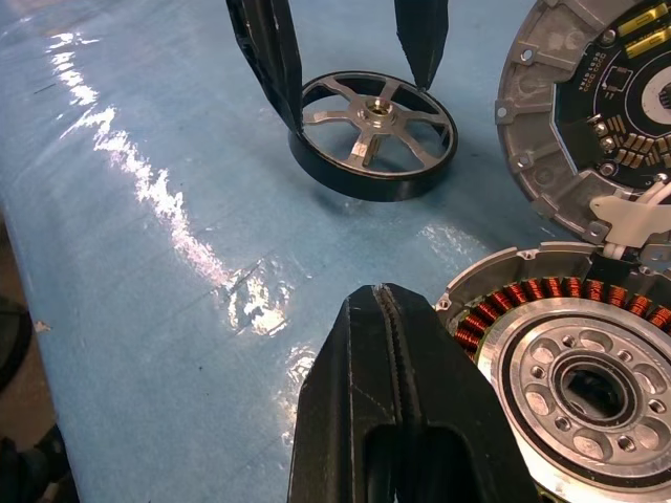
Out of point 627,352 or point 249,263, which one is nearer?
point 627,352

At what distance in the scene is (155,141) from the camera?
0.282m

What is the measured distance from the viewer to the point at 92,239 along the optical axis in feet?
0.760

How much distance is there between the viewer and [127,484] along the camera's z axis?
149 mm

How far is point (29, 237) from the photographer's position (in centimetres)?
24.3

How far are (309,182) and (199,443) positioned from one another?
0.463 feet

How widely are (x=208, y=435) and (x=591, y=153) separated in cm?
16.6

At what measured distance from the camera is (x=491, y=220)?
7.74 inches

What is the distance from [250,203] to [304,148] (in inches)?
2.02

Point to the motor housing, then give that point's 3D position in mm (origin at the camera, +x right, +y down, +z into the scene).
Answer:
[566, 367], at (71, 34, 122)

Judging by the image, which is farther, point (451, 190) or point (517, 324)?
point (451, 190)

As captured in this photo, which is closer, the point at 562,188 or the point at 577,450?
the point at 577,450

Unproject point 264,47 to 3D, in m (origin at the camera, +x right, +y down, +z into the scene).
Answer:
(-0.024, -0.076, 0.154)

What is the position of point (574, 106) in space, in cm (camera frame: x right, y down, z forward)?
(7.9, -4.7, 13.3)

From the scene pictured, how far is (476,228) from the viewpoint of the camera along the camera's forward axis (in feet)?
0.640

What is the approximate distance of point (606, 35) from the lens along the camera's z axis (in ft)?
0.398

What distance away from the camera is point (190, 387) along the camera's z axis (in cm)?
16.7
